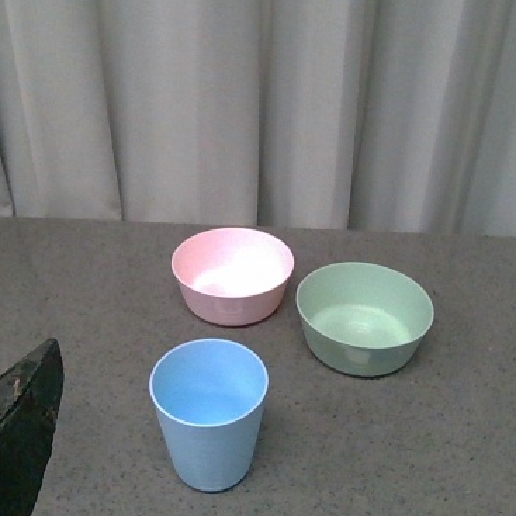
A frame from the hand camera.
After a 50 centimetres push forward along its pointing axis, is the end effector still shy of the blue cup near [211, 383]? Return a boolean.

false

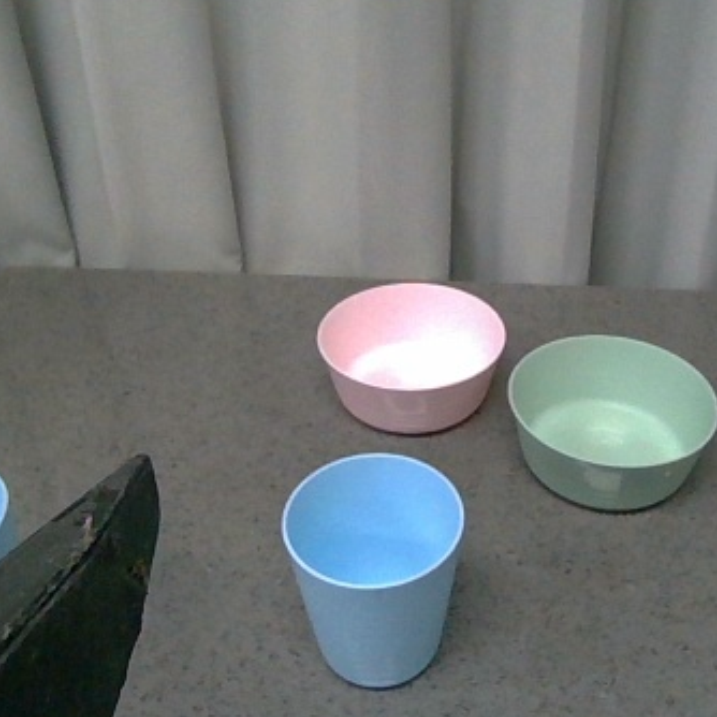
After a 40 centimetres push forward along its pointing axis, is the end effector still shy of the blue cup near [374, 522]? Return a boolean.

false

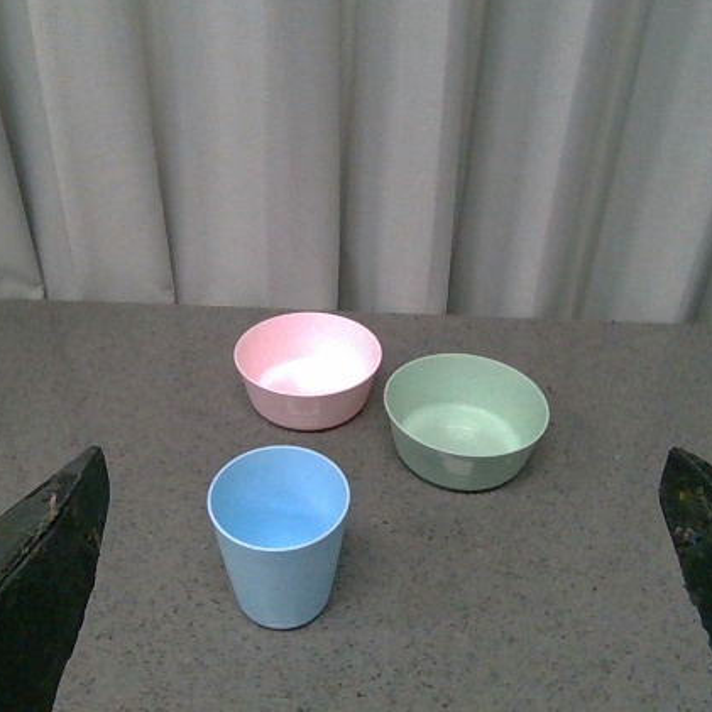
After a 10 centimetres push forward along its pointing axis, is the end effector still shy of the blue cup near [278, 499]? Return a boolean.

true

